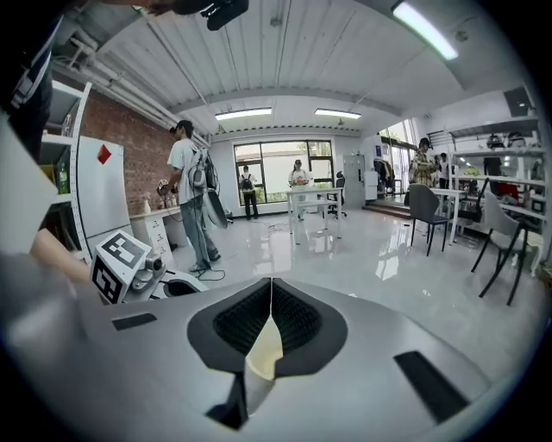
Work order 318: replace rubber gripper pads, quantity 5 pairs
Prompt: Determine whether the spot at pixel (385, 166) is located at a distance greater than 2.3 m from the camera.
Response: yes

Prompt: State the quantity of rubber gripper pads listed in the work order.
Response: 5 pairs

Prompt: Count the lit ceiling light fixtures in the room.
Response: Three lights

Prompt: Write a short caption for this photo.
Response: Gripper's view of a bright workshop

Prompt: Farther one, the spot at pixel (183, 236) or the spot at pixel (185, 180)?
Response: I'd go with the spot at pixel (183, 236).

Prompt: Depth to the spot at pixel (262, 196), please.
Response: About 4.52 m.

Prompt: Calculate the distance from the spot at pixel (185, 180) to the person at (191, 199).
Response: Close to 0.20 m.

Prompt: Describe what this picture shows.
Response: A fisheye view over a gripper shows a bright room with a glossy floor, a brick wall, tables, chairs, shelves and several people standing around.

